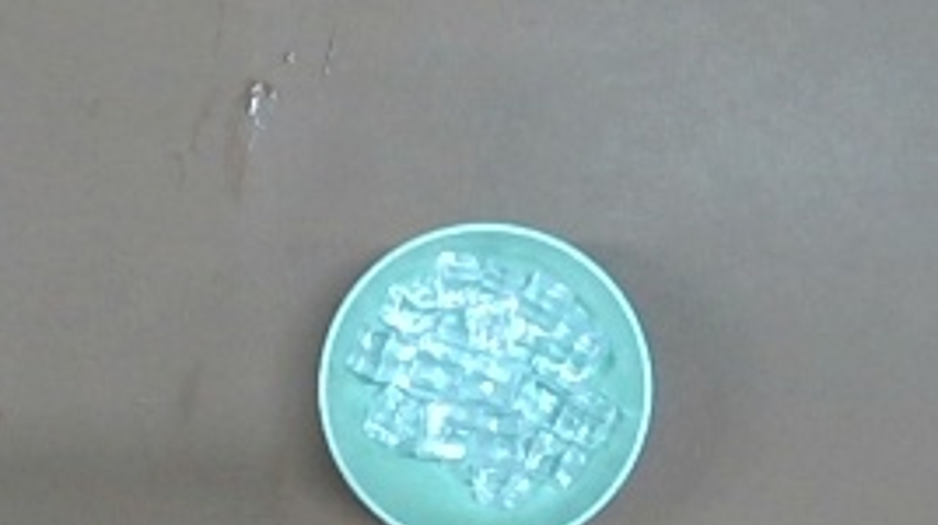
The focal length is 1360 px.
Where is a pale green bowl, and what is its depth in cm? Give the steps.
Location: (414, 495)
Edges: (320, 390), (649, 390)
Apparent size = 649 - 320 = 329 px
Physical size ≈ 13.6 cm
Distance = focal length * physical size / apparent size = 1360 * 13.6 / 329 = 56.2 cm
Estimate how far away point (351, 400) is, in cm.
57.1
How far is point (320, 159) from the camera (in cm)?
59.3
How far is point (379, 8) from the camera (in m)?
0.585
